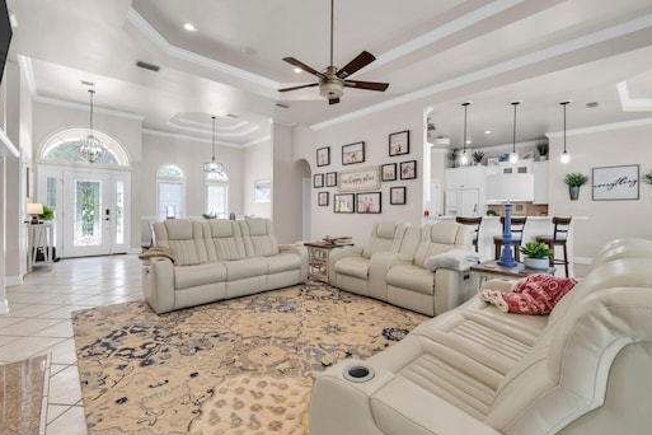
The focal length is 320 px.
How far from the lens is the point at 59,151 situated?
6723mm

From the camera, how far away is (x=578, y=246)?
6.45 m

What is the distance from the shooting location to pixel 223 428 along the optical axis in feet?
5.52

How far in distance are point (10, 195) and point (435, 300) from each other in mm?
5259

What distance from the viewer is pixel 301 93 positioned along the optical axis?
184 inches

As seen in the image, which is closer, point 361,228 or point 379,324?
point 379,324

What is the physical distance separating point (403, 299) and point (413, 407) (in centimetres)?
277

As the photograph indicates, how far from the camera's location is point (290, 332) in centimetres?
288

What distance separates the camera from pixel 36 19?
9.80 feet

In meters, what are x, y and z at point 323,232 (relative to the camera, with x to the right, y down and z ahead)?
(-0.04, 0.29, 6.61)

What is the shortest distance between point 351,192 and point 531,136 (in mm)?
4427

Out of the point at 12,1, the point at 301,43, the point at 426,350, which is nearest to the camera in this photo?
the point at 426,350

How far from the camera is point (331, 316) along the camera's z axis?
330 cm

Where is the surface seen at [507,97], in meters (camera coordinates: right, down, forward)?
(2.57, -1.70, 4.44)

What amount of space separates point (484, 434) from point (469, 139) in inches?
298

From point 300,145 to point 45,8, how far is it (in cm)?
463

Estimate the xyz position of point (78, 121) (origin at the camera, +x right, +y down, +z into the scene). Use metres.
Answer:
(-5.07, -1.97, 6.62)

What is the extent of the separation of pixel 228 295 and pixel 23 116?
14.4ft

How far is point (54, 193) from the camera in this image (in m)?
6.67

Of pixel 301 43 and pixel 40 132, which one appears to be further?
pixel 40 132

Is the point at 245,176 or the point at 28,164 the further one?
the point at 245,176

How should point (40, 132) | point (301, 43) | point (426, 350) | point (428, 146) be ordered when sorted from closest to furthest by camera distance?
point (426, 350), point (301, 43), point (428, 146), point (40, 132)

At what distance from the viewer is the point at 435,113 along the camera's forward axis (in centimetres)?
539
